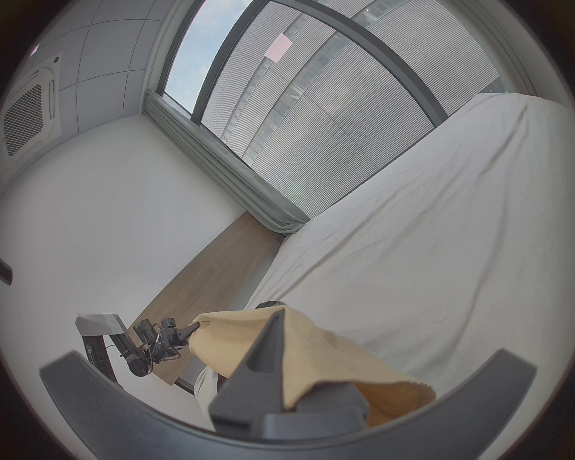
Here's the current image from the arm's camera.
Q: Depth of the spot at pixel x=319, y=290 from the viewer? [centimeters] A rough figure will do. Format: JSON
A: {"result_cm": 52}
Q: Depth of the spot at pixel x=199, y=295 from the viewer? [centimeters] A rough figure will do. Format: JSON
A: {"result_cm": 89}
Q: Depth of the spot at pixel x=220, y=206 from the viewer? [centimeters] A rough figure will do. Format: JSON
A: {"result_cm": 140}
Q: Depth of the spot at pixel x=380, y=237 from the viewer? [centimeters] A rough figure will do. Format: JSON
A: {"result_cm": 46}
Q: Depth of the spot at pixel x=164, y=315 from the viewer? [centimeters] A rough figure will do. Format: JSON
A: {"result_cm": 70}
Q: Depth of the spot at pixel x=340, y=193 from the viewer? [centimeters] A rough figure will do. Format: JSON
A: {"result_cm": 123}
